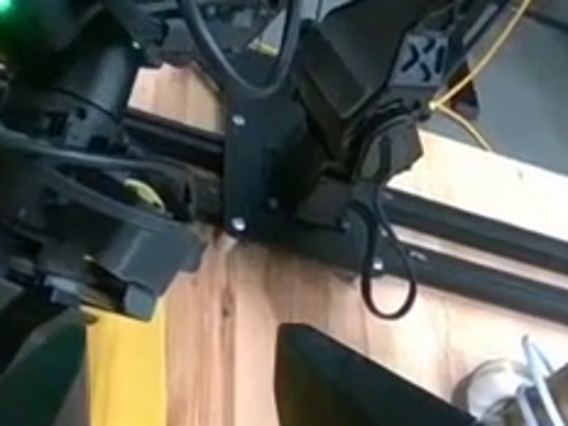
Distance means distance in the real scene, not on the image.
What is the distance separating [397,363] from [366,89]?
0.631 ft

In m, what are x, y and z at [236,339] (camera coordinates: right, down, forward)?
(-0.032, 0.080, 0.511)

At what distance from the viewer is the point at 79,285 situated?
313 mm

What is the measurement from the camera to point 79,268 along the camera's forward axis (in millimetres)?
309

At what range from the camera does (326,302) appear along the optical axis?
57.1 cm

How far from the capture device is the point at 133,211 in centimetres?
30.6

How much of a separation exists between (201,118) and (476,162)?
0.278 meters

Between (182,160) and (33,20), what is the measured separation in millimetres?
313

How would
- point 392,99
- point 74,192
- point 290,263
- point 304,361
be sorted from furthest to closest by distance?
1. point 290,263
2. point 392,99
3. point 74,192
4. point 304,361

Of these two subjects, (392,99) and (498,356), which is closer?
(392,99)

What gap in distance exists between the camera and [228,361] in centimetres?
49.7

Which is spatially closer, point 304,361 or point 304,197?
point 304,361

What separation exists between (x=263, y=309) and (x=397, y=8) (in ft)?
0.675

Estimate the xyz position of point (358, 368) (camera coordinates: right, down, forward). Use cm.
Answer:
(0.8, 1.8, 9.4)

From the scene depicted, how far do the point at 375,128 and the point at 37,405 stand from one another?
1.532ft

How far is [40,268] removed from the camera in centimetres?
30.7

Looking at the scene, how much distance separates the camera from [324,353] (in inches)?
3.87

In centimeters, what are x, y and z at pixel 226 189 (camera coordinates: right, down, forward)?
(-4.4, -1.7, 58.6)

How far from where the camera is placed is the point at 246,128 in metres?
0.635

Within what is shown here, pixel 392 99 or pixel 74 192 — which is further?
pixel 392 99

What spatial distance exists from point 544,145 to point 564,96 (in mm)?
409

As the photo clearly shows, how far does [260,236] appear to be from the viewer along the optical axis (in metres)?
0.572

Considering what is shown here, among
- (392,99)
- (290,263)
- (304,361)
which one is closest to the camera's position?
(304,361)
